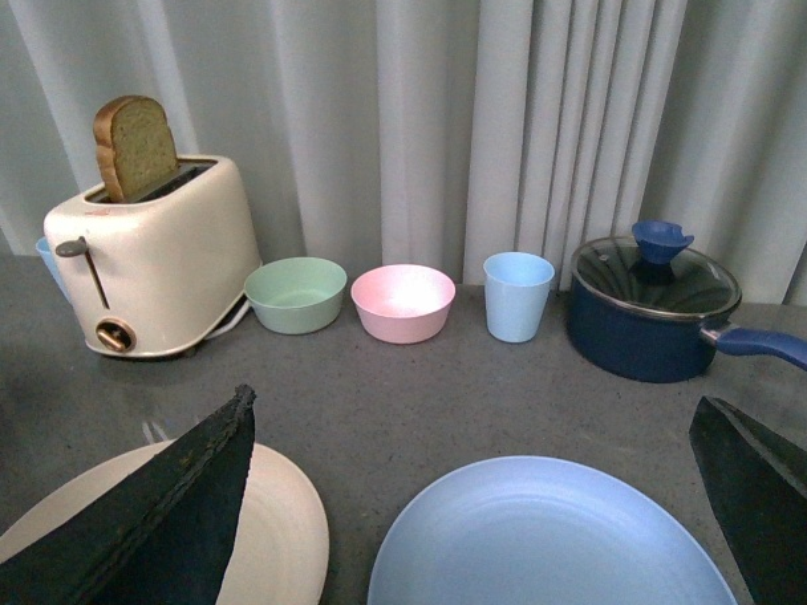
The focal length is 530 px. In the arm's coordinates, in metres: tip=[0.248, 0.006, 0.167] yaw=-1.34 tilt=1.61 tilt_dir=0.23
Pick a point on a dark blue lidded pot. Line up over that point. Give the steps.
Dark blue lidded pot: at (651, 307)
Where the gripper would land: below the picture
Gap right in the picture: about 0.197 m
Gap up in the picture: about 0.348 m
Picture right, in the arm's axes = (cos(yaw), sin(yaw)) = (cos(-1.34), sin(-1.34)) = (0.229, -0.973)
Picture up, in the arm's axes = (-sin(yaw), cos(yaw)) = (0.973, 0.229)
Move = gap right * picture right + gap up * picture up = 0.197 * (0.229, -0.973) + 0.348 * (0.973, 0.229) = (0.384, -0.112) m
New position = tip + move = (0.248, 0.006) + (0.384, -0.112) = (0.632, -0.106) m
Length of the move = sqrt(0.384^2 + (-0.112)^2) = 0.400 m
Lined up already (within 0.02 m)? 0.400 >= 0.02, so no
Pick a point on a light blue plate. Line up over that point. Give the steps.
Light blue plate: at (544, 539)
Where the gripper would land: below the picture
Gap right in the picture: about 0.070 m
Gap up in the picture: about 0.171 m
Picture right, in the arm's axes = (cos(yaw), sin(yaw)) = (cos(-1.34), sin(-1.34)) = (0.229, -0.973)
Picture up, in the arm's axes = (-sin(yaw), cos(yaw)) = (0.973, 0.229)
Move = gap right * picture right + gap up * picture up = 0.070 * (0.229, -0.973) + 0.171 * (0.973, 0.229) = (0.182, -0.029) m
New position = tip + move = (0.248, 0.006) + (0.182, -0.029) = (0.430, -0.023) m
Length of the move = sqrt(0.182^2 + (-0.029)^2) = 0.184 m
Lined up already (within 0.02 m)? 0.184 >= 0.02, so no
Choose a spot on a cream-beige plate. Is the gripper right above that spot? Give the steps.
Cream-beige plate: at (286, 526)
Where the gripper would land: below the picture
Gap right in the picture: about -0.111 m
Gap up in the picture: about 0.171 m
Picture right, in the arm's axes = (cos(yaw), sin(yaw)) = (cos(-1.34), sin(-1.34)) = (0.229, -0.973)
Picture up, in the arm's axes = (-sin(yaw), cos(yaw)) = (0.973, 0.229)
Move = gap right * picture right + gap up * picture up = -0.111 * (0.229, -0.973) + 0.171 * (0.973, 0.229) = (0.141, 0.147) m
New position = tip + move = (0.248, 0.006) + (0.141, 0.147) = (0.389, 0.153) m
Length of the move = sqrt(0.141^2 + 0.147^2) = 0.204 m
Lined up (within 0.02 m)? 0.204 >= 0.02, so no
